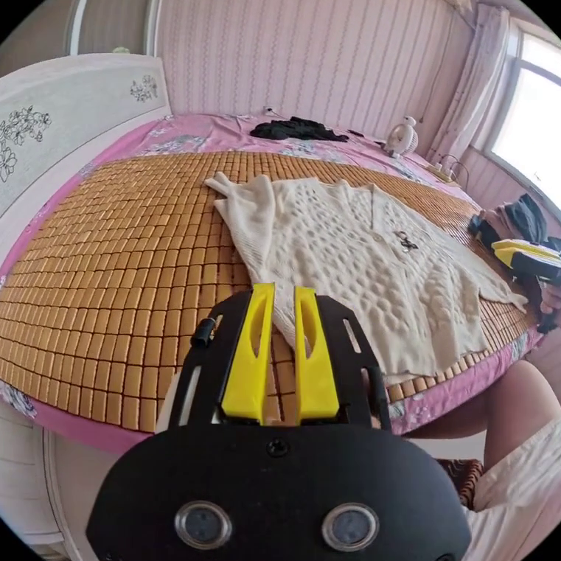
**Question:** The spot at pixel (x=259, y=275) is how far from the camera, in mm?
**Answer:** 352 mm

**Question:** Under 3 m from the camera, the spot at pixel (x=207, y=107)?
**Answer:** Yes

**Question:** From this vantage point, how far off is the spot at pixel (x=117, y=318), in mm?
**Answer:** 298 mm

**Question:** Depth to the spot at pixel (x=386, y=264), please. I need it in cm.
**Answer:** 43.6 cm

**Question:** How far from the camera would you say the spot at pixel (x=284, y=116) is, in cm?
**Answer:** 174.3 cm

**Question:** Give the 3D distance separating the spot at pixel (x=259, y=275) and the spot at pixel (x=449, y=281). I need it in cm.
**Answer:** 49.0 cm

